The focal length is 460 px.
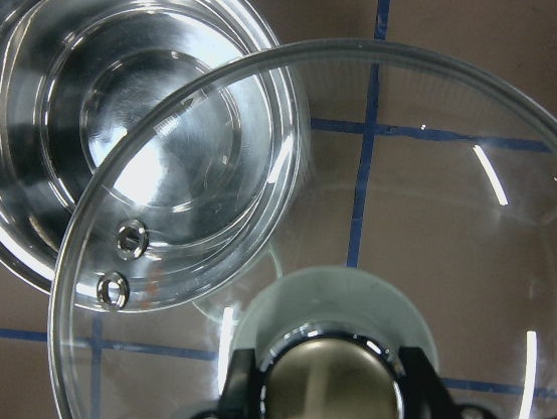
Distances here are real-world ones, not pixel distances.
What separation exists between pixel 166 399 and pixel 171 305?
0.364 feet

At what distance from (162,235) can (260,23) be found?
17.3cm

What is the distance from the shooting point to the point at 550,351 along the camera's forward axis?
0.440 metres

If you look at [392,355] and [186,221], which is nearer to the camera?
[392,355]

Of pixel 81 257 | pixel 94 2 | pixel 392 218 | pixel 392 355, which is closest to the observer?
pixel 392 355

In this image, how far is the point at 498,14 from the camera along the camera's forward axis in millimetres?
388

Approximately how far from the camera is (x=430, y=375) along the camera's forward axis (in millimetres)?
134

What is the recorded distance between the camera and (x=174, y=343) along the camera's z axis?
0.397 meters

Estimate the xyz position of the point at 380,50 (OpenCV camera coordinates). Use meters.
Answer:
(0.041, -0.064, 0.186)

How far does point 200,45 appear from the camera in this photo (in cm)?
36.8

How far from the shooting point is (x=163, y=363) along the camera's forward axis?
39.8cm

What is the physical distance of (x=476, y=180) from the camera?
415 millimetres

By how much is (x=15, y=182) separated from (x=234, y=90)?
0.180 m

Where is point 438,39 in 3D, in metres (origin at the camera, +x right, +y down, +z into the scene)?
(0.139, -0.147, 0.396)

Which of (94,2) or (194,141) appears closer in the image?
(94,2)

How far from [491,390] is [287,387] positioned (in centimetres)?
39.9

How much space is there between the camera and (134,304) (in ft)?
1.016

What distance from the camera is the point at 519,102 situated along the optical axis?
0.178 metres

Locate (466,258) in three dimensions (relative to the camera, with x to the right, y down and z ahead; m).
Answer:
(0.175, 0.046, 0.429)

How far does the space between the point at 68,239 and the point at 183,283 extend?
13.0 centimetres

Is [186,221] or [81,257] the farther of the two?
[186,221]

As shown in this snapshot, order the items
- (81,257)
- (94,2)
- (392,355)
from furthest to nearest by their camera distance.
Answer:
(94,2), (81,257), (392,355)

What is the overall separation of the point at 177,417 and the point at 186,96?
0.926ft
